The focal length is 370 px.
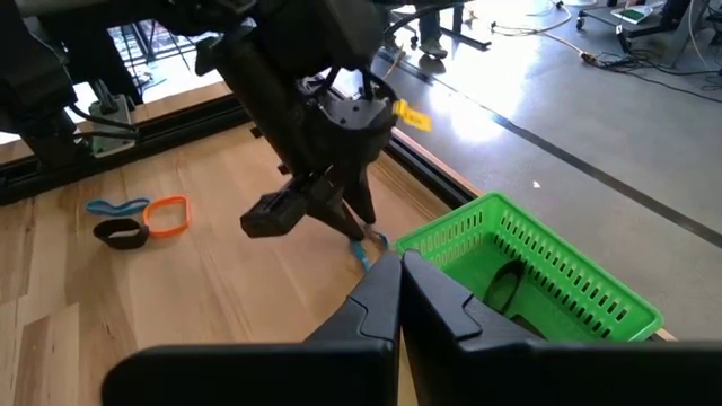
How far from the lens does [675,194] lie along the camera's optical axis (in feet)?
5.06

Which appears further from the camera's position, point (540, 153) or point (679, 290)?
point (540, 153)

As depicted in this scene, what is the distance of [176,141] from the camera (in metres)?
0.52

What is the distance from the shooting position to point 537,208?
1534 millimetres

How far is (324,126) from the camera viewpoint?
0.29 metres

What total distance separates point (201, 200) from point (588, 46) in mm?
3110

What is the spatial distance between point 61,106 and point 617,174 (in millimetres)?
1949

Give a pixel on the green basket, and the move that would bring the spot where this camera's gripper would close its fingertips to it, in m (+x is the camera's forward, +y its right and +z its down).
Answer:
(530, 265), offset (0.204, 0.129, 0.035)

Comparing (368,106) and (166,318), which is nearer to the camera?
(368,106)

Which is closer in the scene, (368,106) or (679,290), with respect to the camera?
(368,106)

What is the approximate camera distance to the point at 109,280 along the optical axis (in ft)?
1.17

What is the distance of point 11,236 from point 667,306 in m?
1.60

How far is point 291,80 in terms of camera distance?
28.3 centimetres

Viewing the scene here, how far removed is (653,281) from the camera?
124.5 centimetres

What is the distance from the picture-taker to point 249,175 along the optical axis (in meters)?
0.47

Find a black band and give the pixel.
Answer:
(507, 287)

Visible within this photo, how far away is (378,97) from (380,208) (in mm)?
142

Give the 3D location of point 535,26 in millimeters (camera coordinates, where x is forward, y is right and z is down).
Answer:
(3050, 1402, -1481)

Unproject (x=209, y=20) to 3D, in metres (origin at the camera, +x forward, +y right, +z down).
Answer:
(0.241, -0.106, -0.121)
